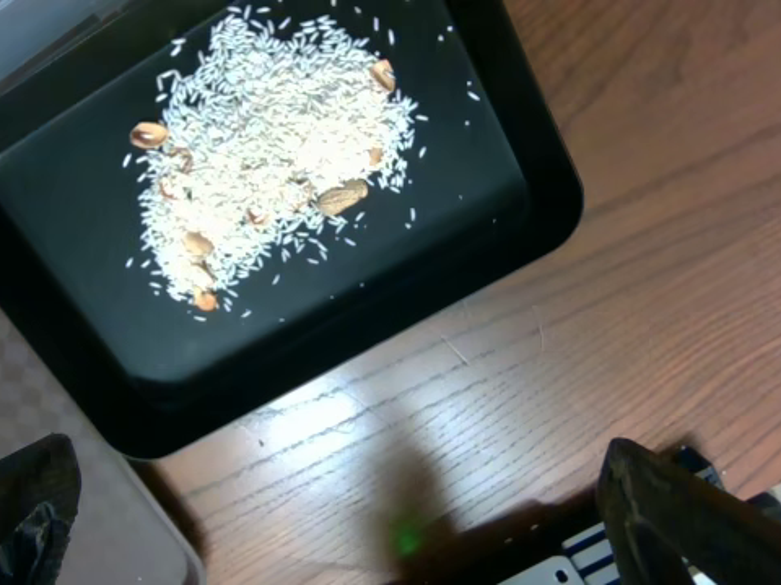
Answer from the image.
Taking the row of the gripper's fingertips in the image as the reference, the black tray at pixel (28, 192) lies above it.
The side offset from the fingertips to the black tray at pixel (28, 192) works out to 16 centimeters to the left.
